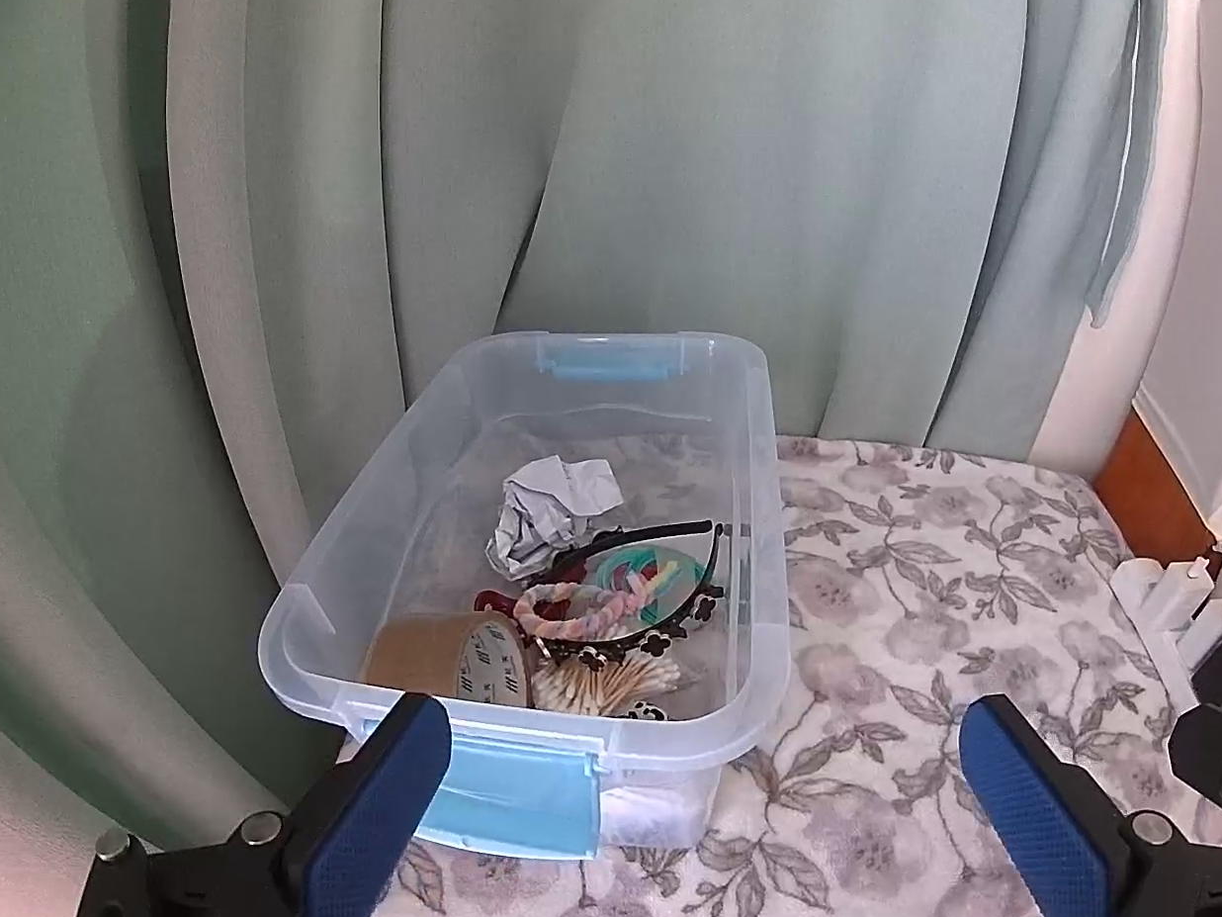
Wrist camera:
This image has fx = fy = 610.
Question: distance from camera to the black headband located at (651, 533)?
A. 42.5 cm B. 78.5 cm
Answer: A.

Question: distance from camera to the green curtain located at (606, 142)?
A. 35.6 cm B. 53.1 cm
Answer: A.

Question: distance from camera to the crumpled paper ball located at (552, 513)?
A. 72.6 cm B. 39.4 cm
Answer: B.

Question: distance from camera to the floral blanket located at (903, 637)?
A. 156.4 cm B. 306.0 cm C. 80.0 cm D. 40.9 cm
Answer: D.

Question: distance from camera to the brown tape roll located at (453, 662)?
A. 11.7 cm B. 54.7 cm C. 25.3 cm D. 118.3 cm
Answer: C.

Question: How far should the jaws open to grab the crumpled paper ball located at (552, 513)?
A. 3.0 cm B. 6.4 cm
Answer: B.

